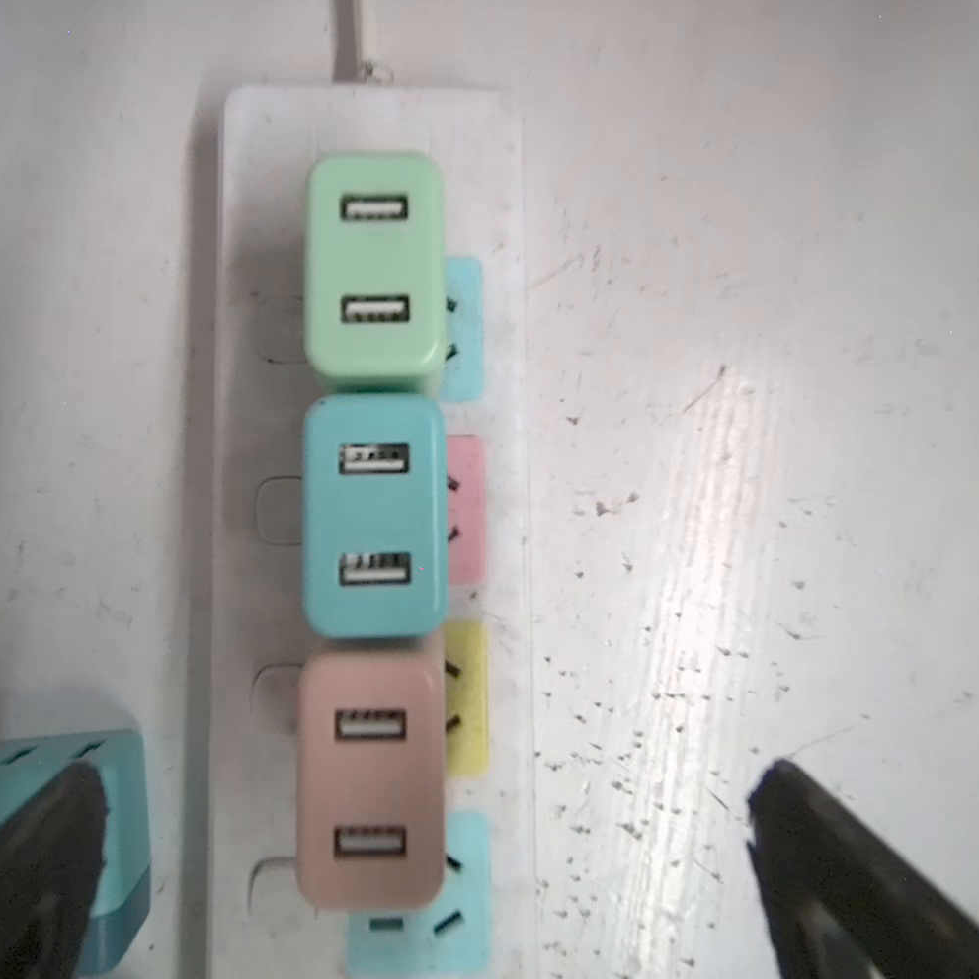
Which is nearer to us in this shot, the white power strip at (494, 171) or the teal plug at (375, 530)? The teal plug
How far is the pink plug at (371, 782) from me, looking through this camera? Approximately 11.6cm
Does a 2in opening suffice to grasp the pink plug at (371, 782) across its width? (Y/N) Y
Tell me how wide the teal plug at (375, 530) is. Approximately 2.6cm
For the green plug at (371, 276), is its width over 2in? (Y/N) N
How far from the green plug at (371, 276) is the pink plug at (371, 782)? Approximately 8.3cm
